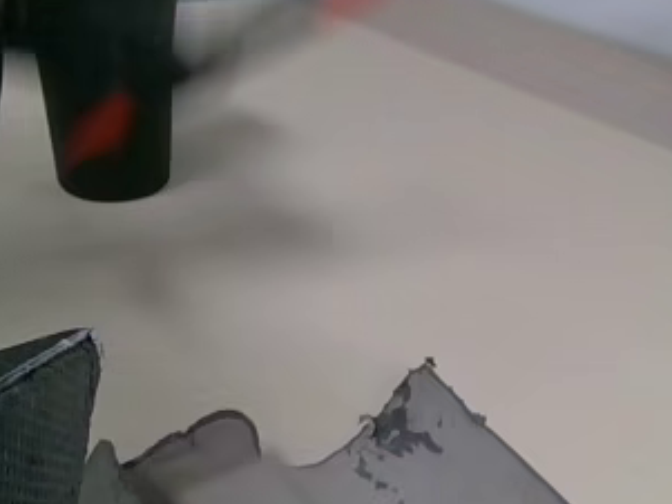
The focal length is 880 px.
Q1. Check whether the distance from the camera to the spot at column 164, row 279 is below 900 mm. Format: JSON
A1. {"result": true}

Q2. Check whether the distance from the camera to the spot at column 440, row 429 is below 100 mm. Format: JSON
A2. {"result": false}

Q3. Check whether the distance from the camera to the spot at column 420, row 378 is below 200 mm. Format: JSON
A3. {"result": false}

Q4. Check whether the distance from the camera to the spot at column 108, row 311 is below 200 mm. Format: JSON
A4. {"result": false}

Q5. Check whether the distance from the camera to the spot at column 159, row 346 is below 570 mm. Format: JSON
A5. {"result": true}

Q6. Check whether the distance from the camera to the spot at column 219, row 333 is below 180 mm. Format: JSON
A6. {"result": false}

